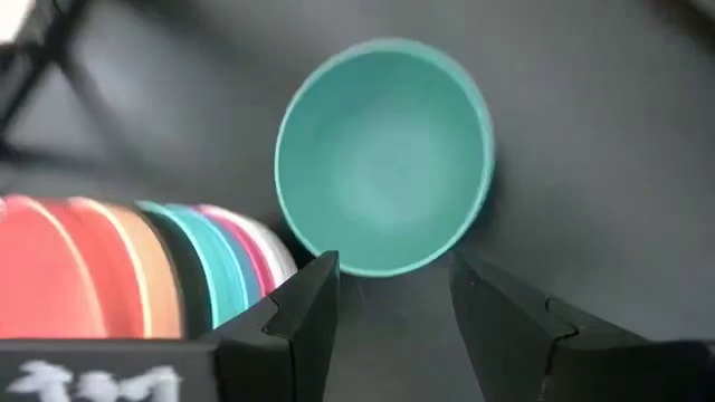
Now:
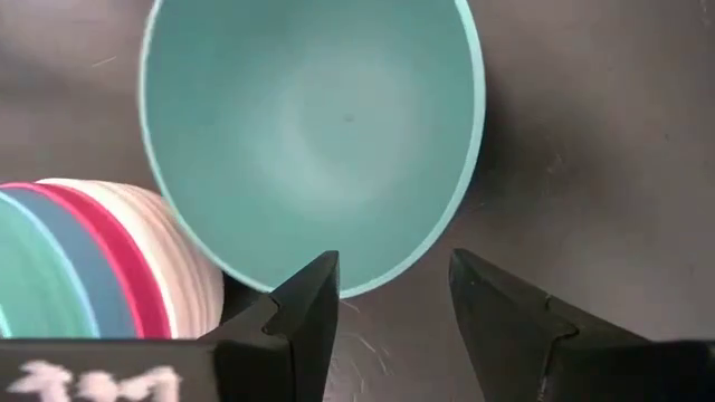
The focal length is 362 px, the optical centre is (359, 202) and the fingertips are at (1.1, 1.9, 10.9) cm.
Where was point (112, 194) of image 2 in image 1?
[246, 225]
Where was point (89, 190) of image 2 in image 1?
[235, 219]
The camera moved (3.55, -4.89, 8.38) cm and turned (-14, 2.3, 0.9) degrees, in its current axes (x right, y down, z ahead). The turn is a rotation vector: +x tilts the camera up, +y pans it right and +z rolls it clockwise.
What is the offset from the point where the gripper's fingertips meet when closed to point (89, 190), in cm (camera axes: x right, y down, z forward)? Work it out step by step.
In image 1: (235, 219)
Lens distortion: small
Corrected for the turn = (235, 219) rotated by (14, -2.3, -0.9) degrees = (216, 131)
Shift in x = 216 - 89 = 127 px
Pixels from centre = 216 - 359 = -143 px
Depth = (focal length * move right - pixels from centre * move ahead) / shift = (362 * 3.55 - (-143) * 8.38) / 127 = (1285.1 - (-1198.34)) / 127 = 2483.44 / 127 = 19.6 cm
Right of the camera ~ -14.8 cm
Down from the camera ~ -0.7 cm
Offset = (right, down, depth) - fingertips = (-14.8, -0.7, 19.6) - (1.1, 1.9, 10.9) = (-15.9, -2.6, 8.7) cm
Would closing now pinch that exact spot? no
